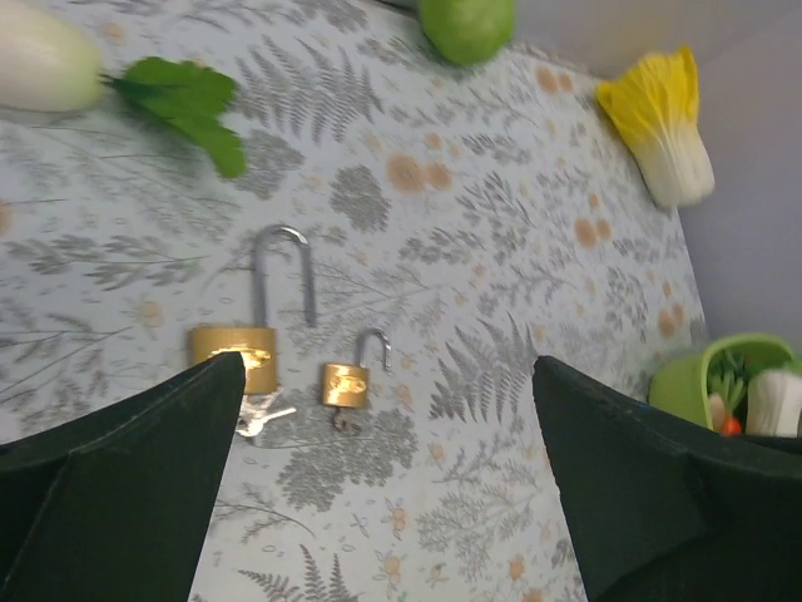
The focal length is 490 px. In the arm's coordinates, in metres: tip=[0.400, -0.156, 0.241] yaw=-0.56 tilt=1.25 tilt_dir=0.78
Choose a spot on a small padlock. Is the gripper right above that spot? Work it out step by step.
Small padlock: pixel (346, 383)
Where the gripper would land: (204, 414)
Gap right in the picture ≈ 0.097 m
Gap up in the picture ≈ 0.028 m
Picture right, in the arm's axes = (cos(yaw), sin(yaw)) = (cos(-0.56), sin(-0.56)) = (0.847, -0.531)
Picture up, in the arm's axes = (-sin(yaw), cos(yaw)) = (0.531, 0.847)
Move = gap right · picture right + gap up · picture up = 0.097 · (0.847, -0.531) + 0.028 · (0.531, 0.847) = (0.097, -0.028) m
Goal = tip + move = (0.400, -0.156) + (0.097, -0.028) = (0.497, -0.184) m
Distance to move = √(0.097² + (-0.028)²) = 0.101 m
Lined up (within 0.02 m)? 0.101 ≥ 0.02, so no
